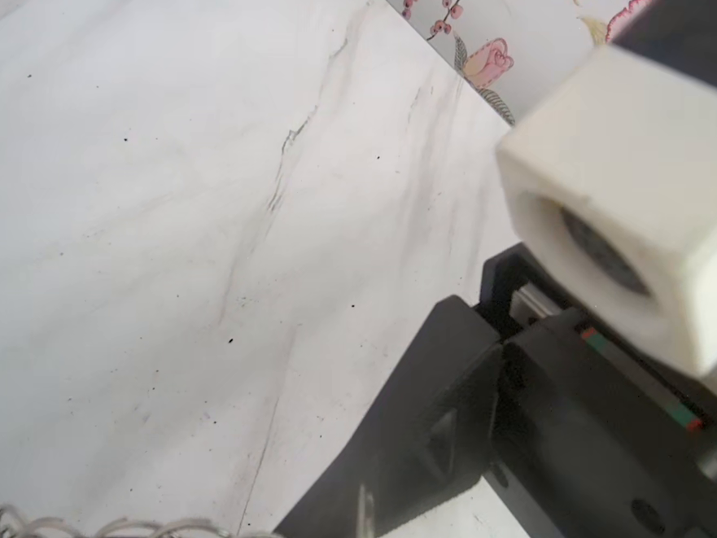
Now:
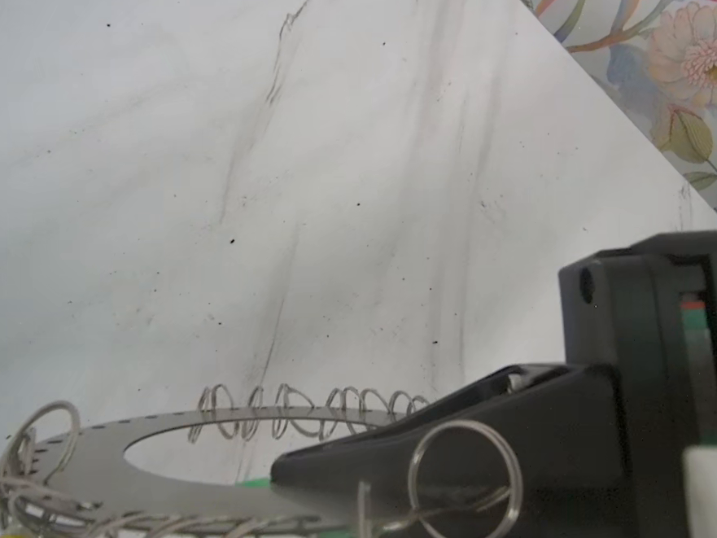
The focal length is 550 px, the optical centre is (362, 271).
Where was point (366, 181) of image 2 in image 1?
[360, 283]
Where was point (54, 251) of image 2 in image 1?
[58, 348]
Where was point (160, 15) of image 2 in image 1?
[173, 131]
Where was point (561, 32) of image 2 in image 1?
hidden
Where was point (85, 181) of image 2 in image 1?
[93, 282]
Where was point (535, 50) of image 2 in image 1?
hidden
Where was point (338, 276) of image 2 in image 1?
[331, 376]
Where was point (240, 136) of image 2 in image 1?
[242, 241]
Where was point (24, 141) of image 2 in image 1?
[39, 244]
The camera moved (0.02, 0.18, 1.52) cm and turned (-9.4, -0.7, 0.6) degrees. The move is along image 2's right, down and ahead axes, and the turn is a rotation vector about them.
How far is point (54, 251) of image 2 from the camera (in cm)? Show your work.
Same point in image 1: (58, 348)
Lens distortion: small
Corrected for the turn = (58, 348) rotated by (9.4, 0.7, -0.6) degrees = (70, 260)
Disparity in x = 70 - 54 = 16 px
Pixels from centre = 70 - 362 = -292 px
Depth = (focal length * move right - pixels from centre * move ahead) / disparity = (550 * 0.02 - (-292) * 1.52) / 16 = (11 - (-443.84)) / 16 = 454.84 / 16 = 28.4 cm
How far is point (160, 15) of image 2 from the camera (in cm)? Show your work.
Same point in image 1: (173, 131)
Lens distortion: small, but non-square pixels can throw off triangulation
Depth by eye ≈ 38.6 cm
